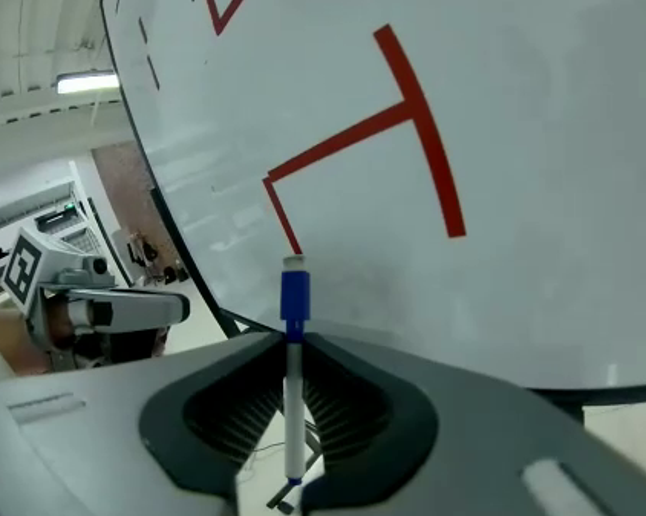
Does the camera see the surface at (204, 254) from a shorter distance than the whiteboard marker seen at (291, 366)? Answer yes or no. no
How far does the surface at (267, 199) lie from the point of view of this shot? 21.1 centimeters
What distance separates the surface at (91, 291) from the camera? 14.3 centimeters
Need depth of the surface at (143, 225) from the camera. 414.3 centimeters
